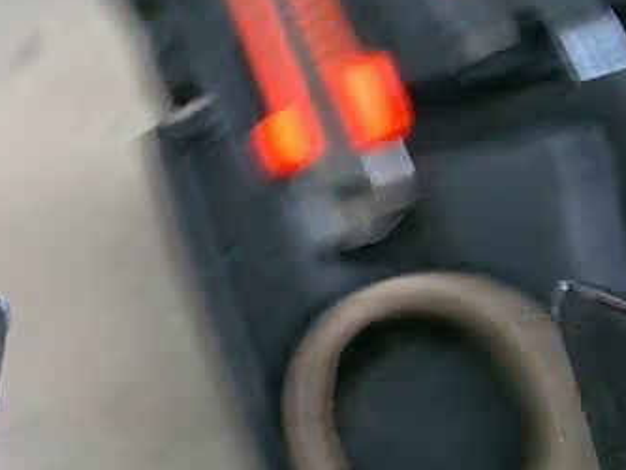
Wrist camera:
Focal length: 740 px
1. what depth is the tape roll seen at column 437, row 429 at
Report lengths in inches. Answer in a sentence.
The tape roll seen at column 437, row 429 has a depth from the camera of 5.3 in.
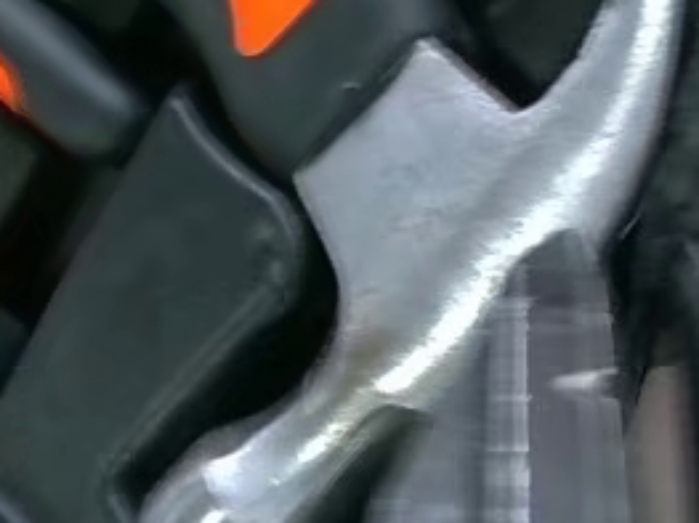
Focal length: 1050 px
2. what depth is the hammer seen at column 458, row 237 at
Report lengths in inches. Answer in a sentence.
The hammer seen at column 458, row 237 has a depth from the camera of 3.9 in.
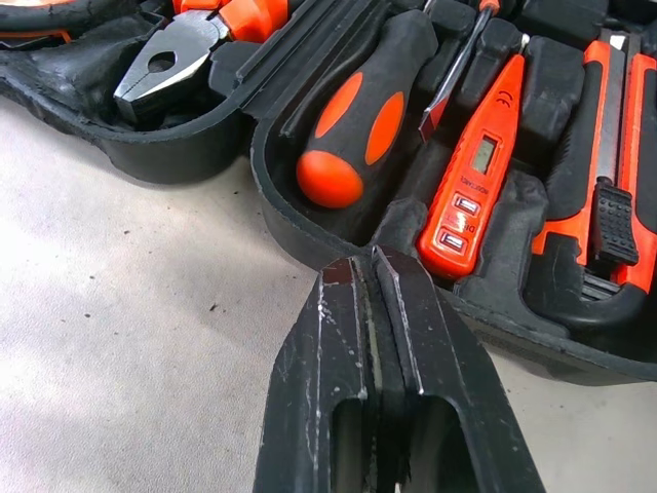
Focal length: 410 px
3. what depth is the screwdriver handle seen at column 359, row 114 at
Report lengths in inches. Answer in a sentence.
The screwdriver handle seen at column 359, row 114 has a depth from the camera of 4.8 in.
